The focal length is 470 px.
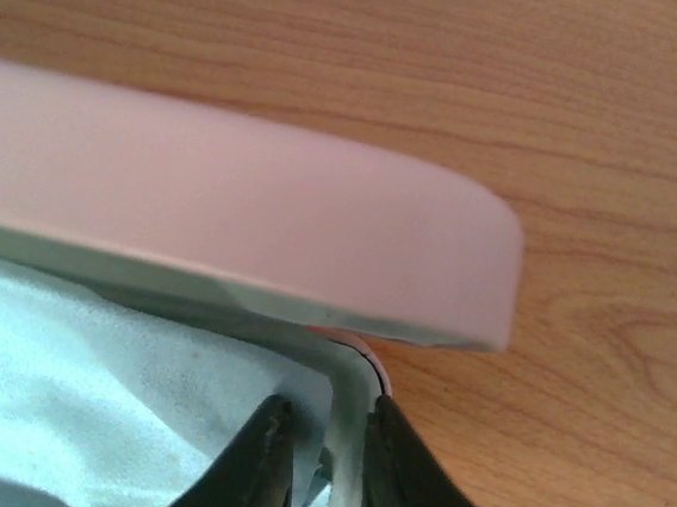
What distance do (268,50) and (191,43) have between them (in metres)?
0.02

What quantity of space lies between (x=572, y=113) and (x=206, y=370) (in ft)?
0.36

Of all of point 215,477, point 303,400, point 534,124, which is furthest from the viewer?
point 534,124

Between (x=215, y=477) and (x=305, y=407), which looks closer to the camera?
(x=215, y=477)

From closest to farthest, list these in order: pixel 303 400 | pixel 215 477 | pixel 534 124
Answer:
pixel 215 477 → pixel 303 400 → pixel 534 124

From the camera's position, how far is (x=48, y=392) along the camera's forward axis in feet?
0.35

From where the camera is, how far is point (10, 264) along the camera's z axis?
101 millimetres

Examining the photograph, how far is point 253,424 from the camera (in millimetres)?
78

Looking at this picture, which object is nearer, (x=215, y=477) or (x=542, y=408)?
(x=215, y=477)

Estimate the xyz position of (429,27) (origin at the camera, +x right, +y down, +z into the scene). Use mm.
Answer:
(24, -59, 123)

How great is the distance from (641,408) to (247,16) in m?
0.14

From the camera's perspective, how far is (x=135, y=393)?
105 mm

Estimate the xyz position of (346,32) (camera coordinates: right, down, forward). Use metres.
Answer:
(0.002, -0.058, 0.122)

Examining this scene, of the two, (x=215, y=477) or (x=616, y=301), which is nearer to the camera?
(x=215, y=477)

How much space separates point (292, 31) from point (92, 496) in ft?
0.42

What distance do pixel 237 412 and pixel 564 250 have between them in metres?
0.09

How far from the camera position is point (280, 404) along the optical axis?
0.292 ft

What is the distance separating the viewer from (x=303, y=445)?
0.337 ft

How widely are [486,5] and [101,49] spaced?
0.10 meters

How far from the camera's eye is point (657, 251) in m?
0.12

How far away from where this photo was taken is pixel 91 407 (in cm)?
10.7

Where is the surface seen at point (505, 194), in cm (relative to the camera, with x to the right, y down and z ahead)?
(4.3, -1.5, 12.1)

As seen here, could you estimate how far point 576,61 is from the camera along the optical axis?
0.12m
